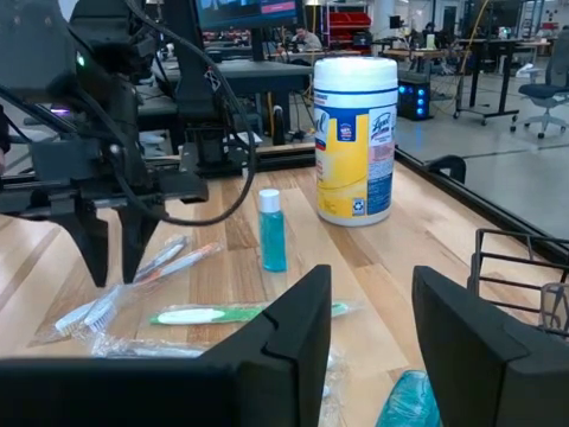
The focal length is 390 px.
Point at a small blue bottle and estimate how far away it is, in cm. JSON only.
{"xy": [270, 214], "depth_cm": 41.2}
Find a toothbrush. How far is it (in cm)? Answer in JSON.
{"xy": [199, 314], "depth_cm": 36.2}
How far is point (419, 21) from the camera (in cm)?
512.7
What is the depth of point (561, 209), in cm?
259.0
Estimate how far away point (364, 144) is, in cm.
48.3
